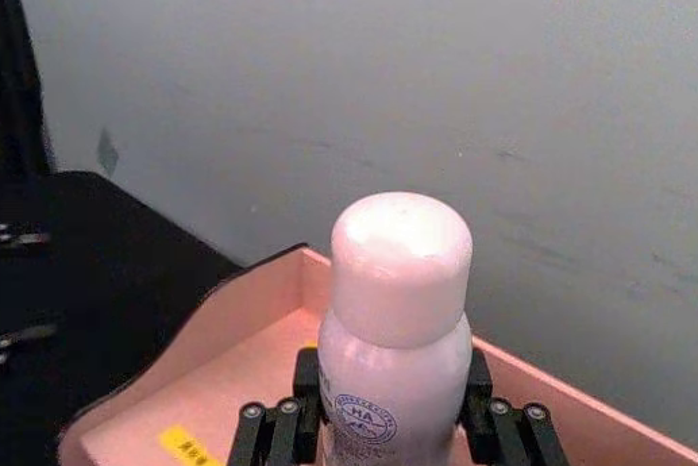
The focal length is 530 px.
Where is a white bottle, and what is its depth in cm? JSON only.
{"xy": [393, 342], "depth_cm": 12.3}
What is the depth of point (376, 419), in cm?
13.2
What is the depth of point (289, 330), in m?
0.391
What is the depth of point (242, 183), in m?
0.574
